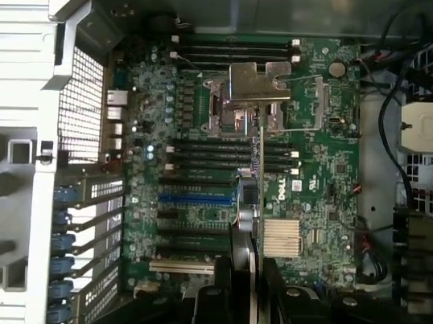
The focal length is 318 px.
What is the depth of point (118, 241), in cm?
38.3
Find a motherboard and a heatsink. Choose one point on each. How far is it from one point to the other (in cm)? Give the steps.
Motherboard: pixel (326, 143), depth: about 39.0 cm
Heatsink: pixel (277, 237), depth: about 38.1 cm
Gap in the image plane: about 12.9 cm
Depth gap = 39.0 - 38.1 = 0.9 cm
Straight-line distance = sqrt(gap in the image plane^2 + depth gap^2) = sqrt(12.9^2 + 0.9^2) = 12.9 cm
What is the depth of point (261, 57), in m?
0.40
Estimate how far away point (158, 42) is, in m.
0.40
